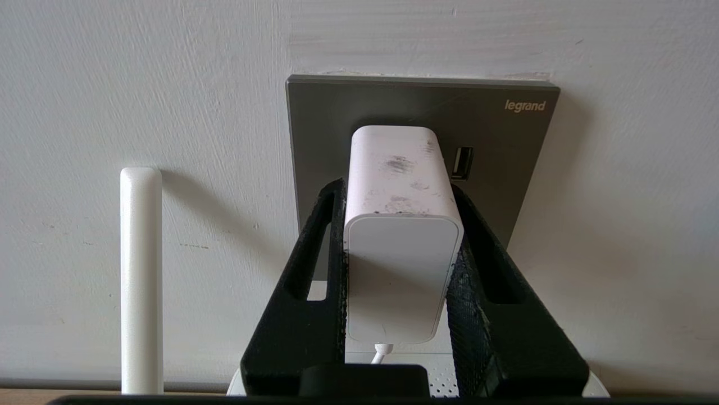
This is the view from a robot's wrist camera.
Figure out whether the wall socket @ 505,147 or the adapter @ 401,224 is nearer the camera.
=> The adapter
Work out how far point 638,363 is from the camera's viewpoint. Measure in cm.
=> 21.4 cm
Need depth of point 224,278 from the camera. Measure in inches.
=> 6.9 in
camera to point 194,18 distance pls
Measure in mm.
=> 115 mm
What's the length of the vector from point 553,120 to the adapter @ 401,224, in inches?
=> 3.1 in
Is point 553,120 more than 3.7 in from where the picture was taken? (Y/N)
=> Y
